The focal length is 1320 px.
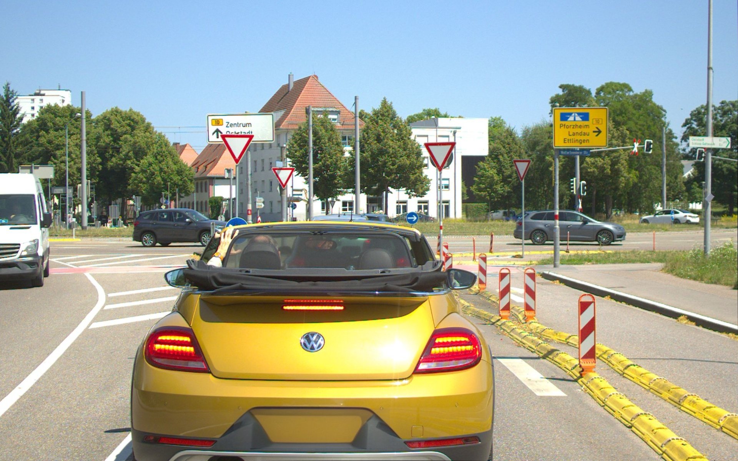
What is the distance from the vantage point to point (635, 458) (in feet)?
26.9

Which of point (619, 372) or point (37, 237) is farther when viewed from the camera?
point (37, 237)

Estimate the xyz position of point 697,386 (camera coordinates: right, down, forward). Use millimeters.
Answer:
(2920, 1410, 11614)

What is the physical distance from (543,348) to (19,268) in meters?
16.9

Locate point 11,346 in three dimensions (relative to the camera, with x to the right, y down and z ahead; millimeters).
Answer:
(-4129, 1400, 15331)

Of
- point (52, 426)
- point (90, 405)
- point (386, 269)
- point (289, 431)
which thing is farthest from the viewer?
point (90, 405)

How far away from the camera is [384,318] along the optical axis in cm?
614

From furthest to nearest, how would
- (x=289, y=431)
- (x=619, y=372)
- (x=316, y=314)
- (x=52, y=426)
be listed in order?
1. (x=619, y=372)
2. (x=52, y=426)
3. (x=316, y=314)
4. (x=289, y=431)

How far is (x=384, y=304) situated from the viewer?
6.13 m

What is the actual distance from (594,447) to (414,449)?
9.84 ft

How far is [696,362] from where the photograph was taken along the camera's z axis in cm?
1361

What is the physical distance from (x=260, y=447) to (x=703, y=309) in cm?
1526

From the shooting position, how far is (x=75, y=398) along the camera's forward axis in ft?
35.3

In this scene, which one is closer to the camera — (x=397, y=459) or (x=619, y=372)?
(x=397, y=459)

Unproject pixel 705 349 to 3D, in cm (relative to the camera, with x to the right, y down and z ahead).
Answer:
(385, 139, 1496)

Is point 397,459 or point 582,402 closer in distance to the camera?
point 397,459

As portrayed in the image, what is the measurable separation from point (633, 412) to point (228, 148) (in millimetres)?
23385

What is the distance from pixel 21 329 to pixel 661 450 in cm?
1143

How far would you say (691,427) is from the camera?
30.7ft

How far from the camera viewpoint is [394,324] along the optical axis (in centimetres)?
614

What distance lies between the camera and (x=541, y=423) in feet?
31.0

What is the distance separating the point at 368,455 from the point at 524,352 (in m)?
8.79

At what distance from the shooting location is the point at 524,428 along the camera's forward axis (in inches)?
367
